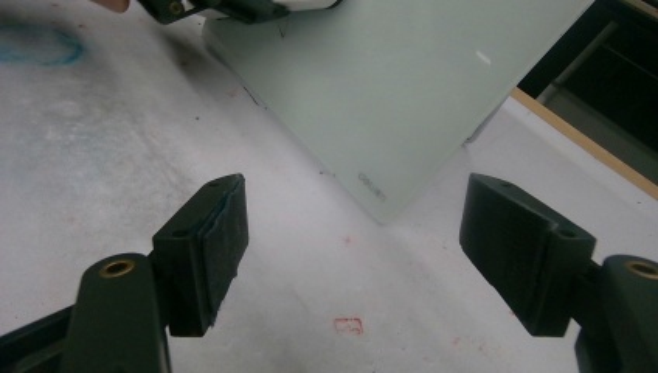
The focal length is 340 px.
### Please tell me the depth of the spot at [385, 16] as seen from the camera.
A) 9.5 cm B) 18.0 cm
B)

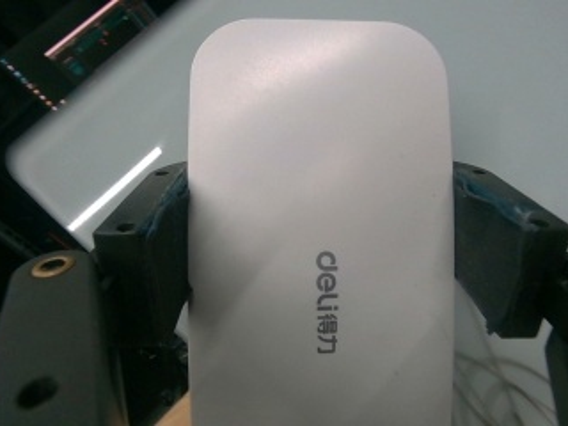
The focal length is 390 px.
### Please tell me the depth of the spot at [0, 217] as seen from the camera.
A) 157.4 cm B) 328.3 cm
A)

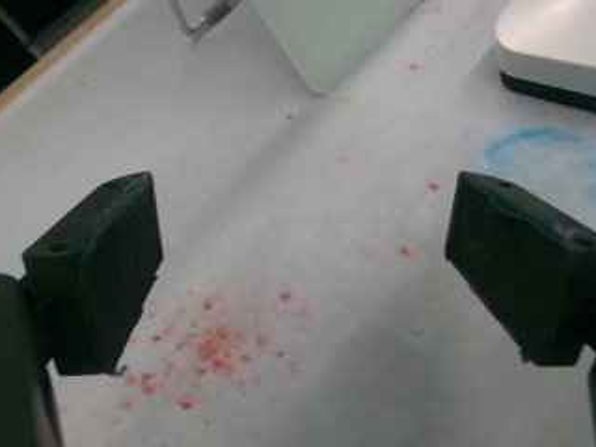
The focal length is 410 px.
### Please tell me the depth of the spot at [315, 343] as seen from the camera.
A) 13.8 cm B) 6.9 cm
A)

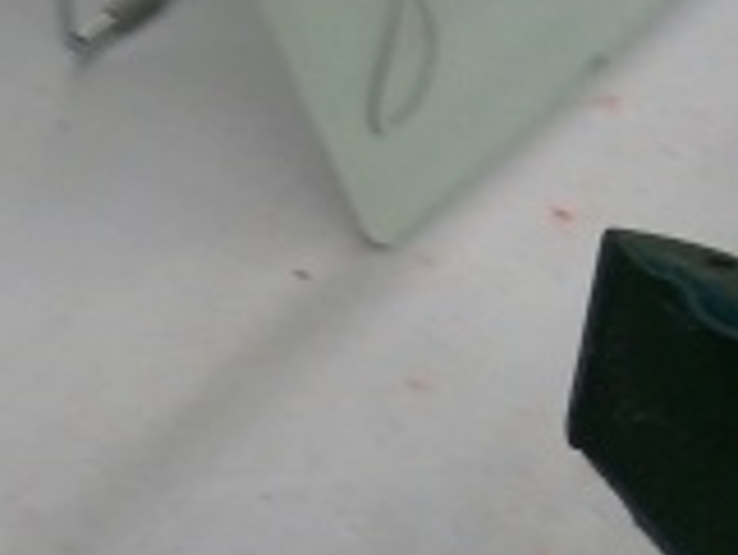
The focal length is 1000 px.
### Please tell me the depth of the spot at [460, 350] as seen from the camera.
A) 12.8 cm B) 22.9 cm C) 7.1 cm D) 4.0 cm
B)

